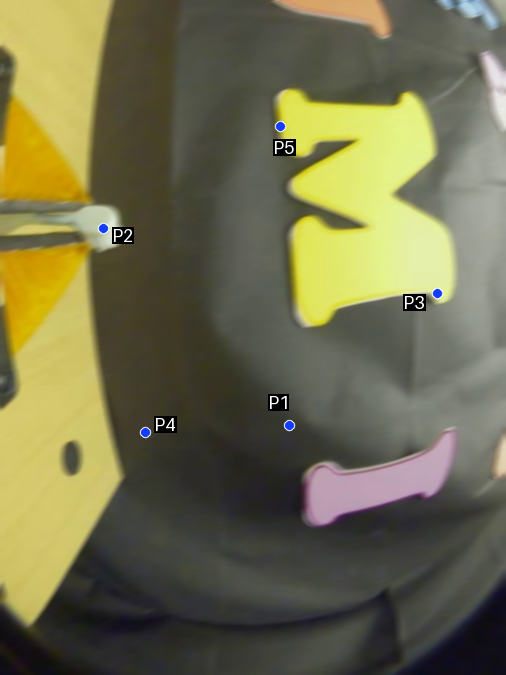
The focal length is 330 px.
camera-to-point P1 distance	47.5 cm
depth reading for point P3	45.5 cm
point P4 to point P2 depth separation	38.2 cm
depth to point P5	38.8 cm
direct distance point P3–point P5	39.2 cm
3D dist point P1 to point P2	42.1 cm
